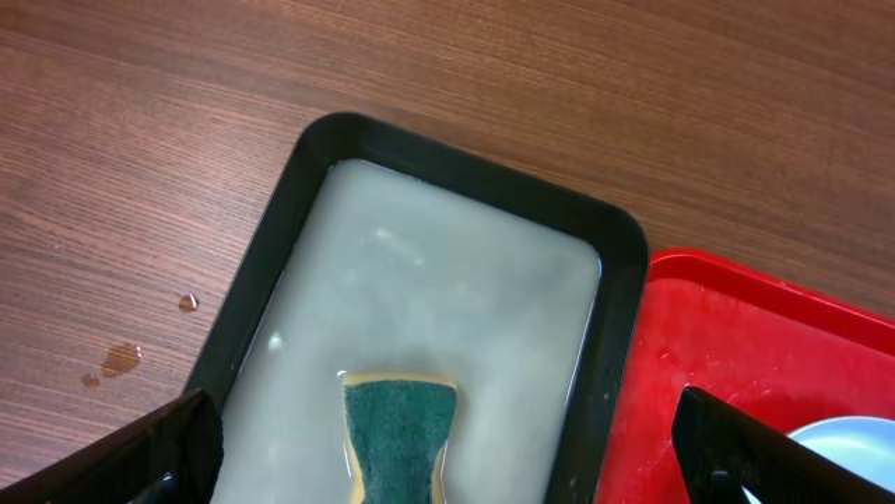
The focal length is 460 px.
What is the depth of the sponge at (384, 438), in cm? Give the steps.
Real size ≈ 4.7 cm
Opposite edges: (347, 438), (448, 438)
Size in the image = 448 - 347 = 101 px
Depth = focal length × real size / size in the image = 460 × 4.7 / 101 = 21.4 cm
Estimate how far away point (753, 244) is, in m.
0.284
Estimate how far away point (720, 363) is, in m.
0.261
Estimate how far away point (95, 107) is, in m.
0.264
